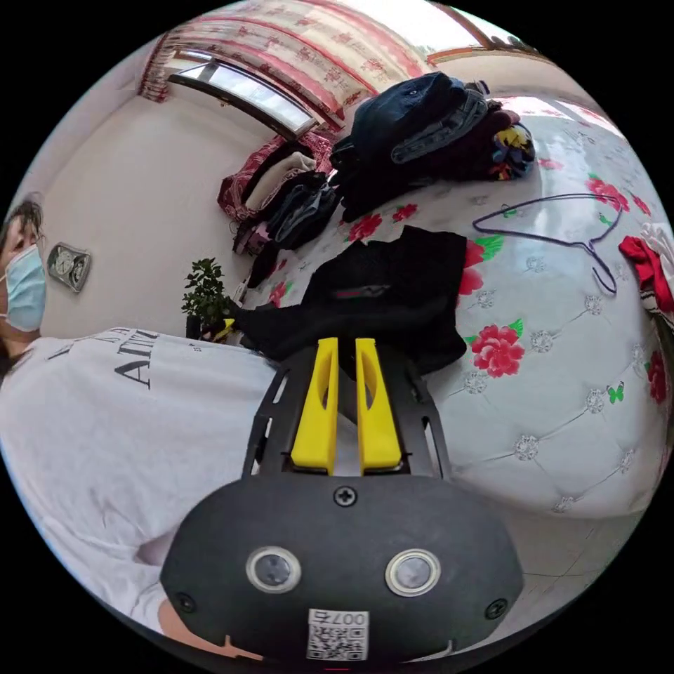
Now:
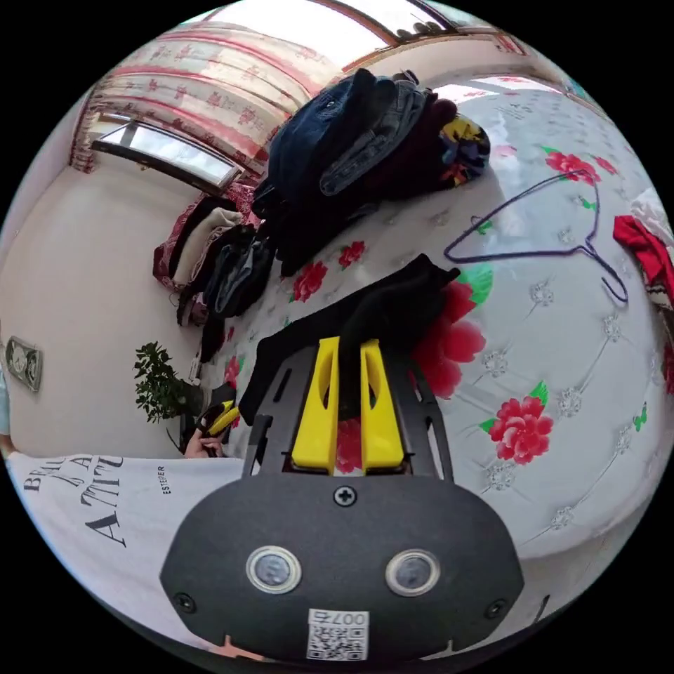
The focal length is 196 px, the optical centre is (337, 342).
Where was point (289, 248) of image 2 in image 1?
[354, 199]
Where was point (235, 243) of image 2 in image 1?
[308, 184]
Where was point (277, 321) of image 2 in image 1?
[329, 255]
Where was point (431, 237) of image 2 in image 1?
[467, 211]
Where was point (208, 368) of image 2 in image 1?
[252, 294]
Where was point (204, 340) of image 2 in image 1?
[254, 269]
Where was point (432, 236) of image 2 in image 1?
[468, 210]
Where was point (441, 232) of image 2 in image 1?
[476, 209]
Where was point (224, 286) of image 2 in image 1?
[288, 220]
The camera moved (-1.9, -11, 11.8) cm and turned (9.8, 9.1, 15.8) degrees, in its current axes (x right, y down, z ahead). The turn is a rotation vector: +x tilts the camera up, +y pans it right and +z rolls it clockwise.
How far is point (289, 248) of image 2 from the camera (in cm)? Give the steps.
In image 1: (354, 199)
Lens distortion: too large to triangulate
Estimated depth ≈ 57.3 cm
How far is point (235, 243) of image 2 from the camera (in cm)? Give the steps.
In image 1: (308, 184)
Lens distortion: too large to triangulate
Estimated depth ≈ 64.0 cm
